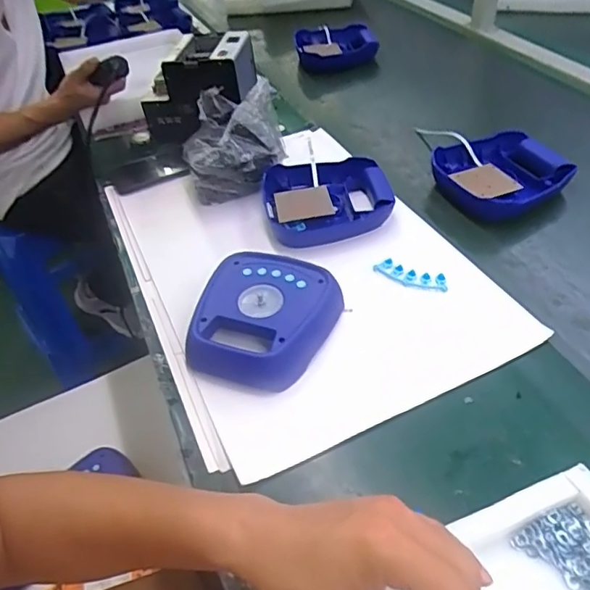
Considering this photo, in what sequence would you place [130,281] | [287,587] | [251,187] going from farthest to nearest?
1. [251,187]
2. [130,281]
3. [287,587]

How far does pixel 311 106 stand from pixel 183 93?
1.068 ft

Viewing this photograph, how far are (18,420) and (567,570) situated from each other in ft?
3.40

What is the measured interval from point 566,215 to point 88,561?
0.74 metres

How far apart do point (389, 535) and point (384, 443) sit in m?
0.22

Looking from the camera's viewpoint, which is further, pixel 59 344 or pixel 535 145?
pixel 59 344

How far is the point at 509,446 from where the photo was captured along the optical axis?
507 millimetres

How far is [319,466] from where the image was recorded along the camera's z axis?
503mm

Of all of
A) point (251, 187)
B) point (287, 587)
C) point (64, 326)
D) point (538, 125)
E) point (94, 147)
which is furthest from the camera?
point (64, 326)

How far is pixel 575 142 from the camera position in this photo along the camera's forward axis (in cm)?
85.8

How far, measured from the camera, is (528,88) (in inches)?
38.99

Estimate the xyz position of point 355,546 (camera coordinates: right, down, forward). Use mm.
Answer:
(34, 142, 298)

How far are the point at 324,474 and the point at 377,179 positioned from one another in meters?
0.46

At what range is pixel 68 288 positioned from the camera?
4.887 ft

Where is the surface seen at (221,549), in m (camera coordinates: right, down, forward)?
(-0.046, 0.158, 0.330)

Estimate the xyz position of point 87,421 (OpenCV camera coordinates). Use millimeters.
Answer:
(-441, 269, 1128)

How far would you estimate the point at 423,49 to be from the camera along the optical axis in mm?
1155

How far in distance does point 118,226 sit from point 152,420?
49.3cm

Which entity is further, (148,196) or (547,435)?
(148,196)

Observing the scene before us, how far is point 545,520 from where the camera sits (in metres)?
0.43

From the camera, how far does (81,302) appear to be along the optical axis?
140.5cm

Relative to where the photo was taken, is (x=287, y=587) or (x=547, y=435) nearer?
(x=287, y=587)

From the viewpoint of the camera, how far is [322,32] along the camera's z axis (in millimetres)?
1213
